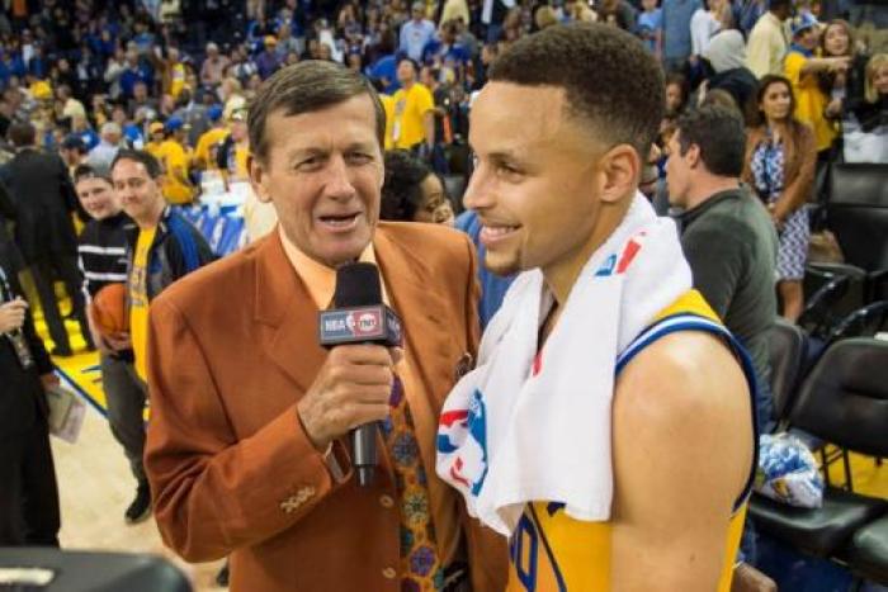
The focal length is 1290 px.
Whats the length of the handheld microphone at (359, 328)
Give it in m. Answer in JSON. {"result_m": 0.30}
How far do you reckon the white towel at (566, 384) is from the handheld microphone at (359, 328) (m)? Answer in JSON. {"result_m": 0.30}
